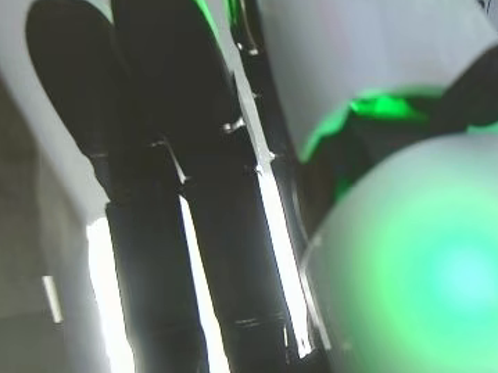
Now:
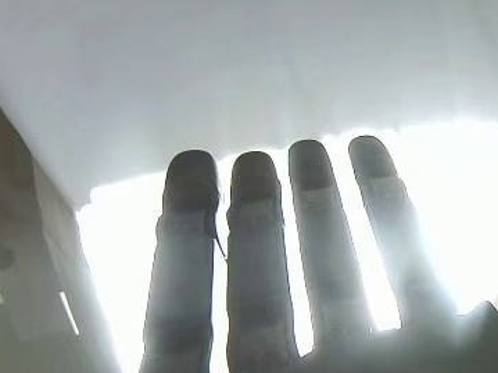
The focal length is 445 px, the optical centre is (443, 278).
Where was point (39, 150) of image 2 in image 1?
[51, 145]
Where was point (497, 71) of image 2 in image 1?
out of view
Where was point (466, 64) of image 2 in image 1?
out of view
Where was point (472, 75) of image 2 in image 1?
out of view
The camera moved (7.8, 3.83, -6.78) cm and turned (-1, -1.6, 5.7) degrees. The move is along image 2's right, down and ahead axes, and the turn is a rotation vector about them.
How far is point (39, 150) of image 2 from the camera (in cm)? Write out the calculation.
Match in image 1: (51, 145)
Lens distortion: too large to triangulate
Depth by eye ≈ 31.7 cm
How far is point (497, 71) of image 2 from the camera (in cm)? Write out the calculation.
Match in image 1: out of view, so can't triangulate
Depth by eye ≈ 56.5 cm
